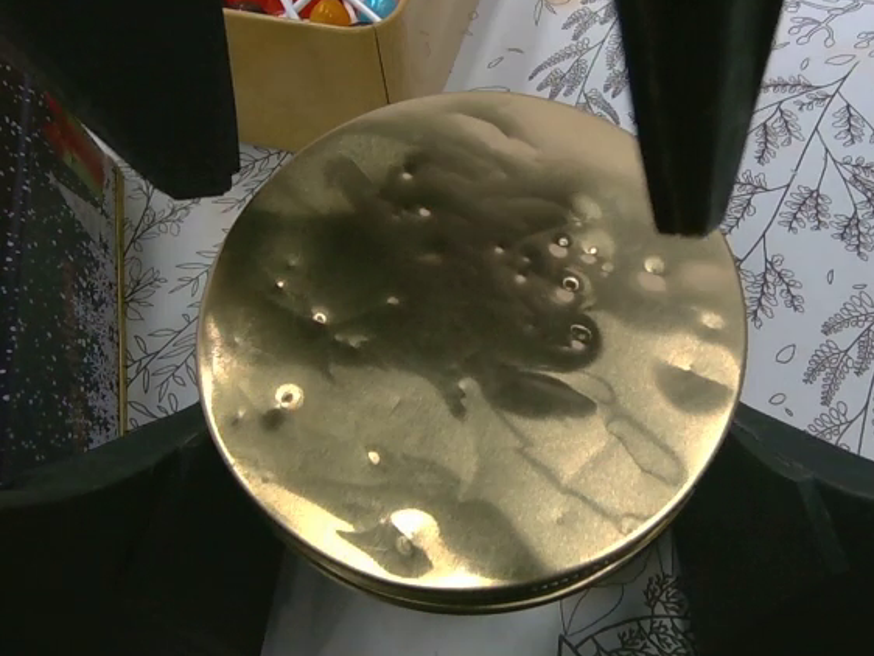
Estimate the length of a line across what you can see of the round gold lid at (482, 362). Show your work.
Physical size ≈ 8.0 cm
Endpoints: (298, 156), (644, 543)
Apparent size = √((644 − 298)² + (543 − 156)²) = 519 px
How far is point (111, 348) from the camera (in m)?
0.152
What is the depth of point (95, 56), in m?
0.079
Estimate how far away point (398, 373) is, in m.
0.085
